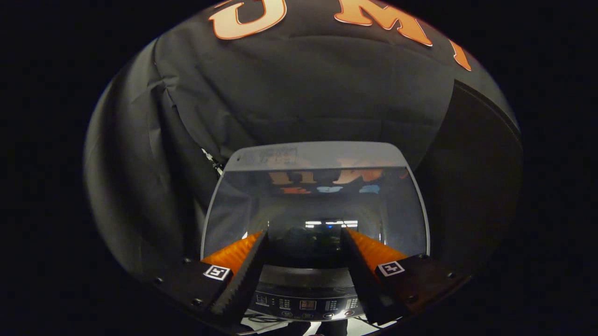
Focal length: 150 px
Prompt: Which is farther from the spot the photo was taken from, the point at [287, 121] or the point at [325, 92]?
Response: The point at [287, 121].

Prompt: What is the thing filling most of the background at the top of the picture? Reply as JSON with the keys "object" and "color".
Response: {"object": "fabric with large lettering", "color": "black"}

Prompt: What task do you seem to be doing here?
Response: I seem to be reaching toward a glossy, grey-rimmed object with my gripper open.

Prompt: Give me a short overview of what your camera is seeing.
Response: Through a round fisheye view, I see my two gripper fingers in front of a glossy, dark-fronted object with a pale grey rim. Behind it hangs dark, wrinkled fabric with large orange letters near the top.

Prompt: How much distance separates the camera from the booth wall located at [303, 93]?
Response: 0.436 m.

